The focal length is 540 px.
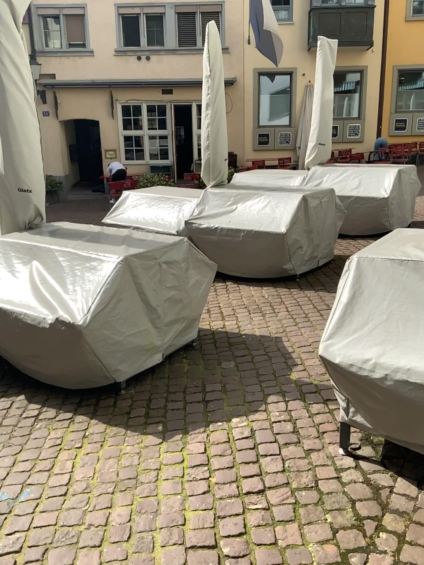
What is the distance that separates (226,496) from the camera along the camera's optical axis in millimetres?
2283

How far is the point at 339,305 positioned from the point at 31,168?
2.60 meters

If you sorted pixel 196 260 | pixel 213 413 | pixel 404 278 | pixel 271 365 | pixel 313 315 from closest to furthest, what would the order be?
pixel 404 278 < pixel 213 413 < pixel 271 365 < pixel 196 260 < pixel 313 315

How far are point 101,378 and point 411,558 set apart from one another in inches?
79.7

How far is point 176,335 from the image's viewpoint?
12.4 ft

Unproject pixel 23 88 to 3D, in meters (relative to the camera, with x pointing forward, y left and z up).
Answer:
(3.70, 1.30, 1.34)

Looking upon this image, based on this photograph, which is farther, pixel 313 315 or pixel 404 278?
pixel 313 315

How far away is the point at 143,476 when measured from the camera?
98.2 inches

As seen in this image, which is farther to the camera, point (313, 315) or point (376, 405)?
point (313, 315)

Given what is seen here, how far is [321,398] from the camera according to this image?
9.98ft

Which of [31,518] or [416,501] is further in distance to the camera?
[31,518]

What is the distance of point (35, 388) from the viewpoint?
145 inches

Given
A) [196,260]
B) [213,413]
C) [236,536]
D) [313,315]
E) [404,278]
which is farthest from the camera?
[313,315]

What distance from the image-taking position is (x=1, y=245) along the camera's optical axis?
379 centimetres

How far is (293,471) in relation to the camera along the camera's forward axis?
94.5 inches

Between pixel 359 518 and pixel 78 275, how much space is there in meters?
2.11

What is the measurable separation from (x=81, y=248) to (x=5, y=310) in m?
0.60

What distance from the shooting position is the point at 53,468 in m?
2.66

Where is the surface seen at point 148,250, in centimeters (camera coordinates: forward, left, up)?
(344, 41, 20)

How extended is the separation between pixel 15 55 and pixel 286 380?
9.30 ft

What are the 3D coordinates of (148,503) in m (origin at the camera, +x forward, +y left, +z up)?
(2.29, 0.27, -0.94)

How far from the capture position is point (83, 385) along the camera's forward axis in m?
3.37

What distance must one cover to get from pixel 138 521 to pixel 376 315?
4.19 feet
